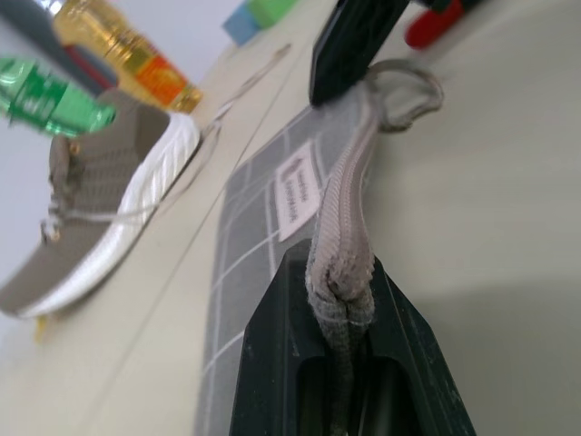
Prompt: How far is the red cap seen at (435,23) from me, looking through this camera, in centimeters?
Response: Roughly 20.0 cm from the viewpoint.

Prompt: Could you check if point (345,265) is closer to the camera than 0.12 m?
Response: Yes

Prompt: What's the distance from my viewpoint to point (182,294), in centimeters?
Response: Roughly 22.2 cm.

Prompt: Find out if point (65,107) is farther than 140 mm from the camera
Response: Yes

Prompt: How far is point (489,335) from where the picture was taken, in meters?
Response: I'd estimate 0.089 m.

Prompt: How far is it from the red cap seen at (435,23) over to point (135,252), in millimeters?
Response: Approximately 301 mm.

